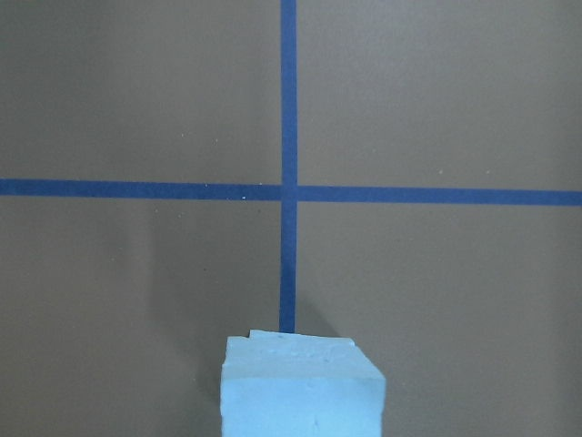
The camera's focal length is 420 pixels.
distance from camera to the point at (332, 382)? Roughly 17.7 centimeters from the viewpoint.
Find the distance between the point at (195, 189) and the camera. The camera is 26.1 centimeters from the point at (195, 189).
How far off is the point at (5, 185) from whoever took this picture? Maybe 25.0 centimeters.
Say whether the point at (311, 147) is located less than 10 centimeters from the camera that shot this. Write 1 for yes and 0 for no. 0
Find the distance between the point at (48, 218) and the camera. It's about 25.3 centimeters away.
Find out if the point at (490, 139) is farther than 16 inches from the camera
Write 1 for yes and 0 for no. 0
